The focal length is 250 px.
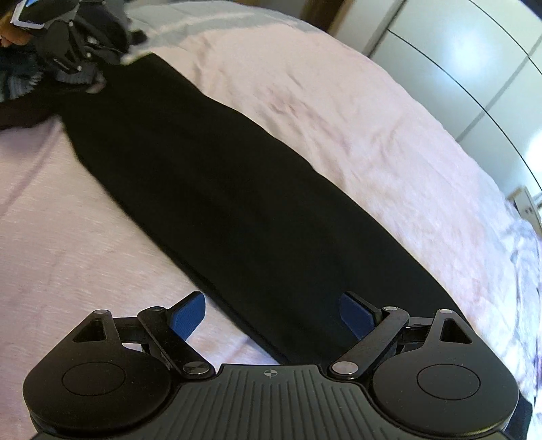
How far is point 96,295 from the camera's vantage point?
20.6 centimetres

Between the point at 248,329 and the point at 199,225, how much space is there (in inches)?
4.66

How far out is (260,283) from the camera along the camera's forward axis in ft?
0.832

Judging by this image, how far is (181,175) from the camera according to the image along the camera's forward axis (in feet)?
0.905

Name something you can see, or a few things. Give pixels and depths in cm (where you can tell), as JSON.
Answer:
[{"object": "long black garment", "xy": [236, 202], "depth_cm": 27.9}, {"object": "pink bedspread", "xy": [356, 112]}]

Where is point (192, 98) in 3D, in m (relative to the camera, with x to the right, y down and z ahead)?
(-0.105, -0.205, 0.325)

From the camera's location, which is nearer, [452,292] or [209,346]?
[209,346]

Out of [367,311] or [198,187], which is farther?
[198,187]

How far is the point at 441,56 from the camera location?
3.168 ft

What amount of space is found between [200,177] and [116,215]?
10.6 cm

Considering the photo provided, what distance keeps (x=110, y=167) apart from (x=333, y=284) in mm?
298

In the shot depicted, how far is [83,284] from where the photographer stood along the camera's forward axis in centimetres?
20.5

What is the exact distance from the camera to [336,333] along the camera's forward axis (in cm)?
25.0

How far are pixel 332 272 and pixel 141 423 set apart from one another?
0.260 meters

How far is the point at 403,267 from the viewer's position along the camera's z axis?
310 mm

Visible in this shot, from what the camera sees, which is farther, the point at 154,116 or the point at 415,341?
the point at 154,116

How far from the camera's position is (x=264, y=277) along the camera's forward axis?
0.256 meters

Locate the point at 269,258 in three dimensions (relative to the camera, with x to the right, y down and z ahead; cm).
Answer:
(0.6, 2.3, 26.5)
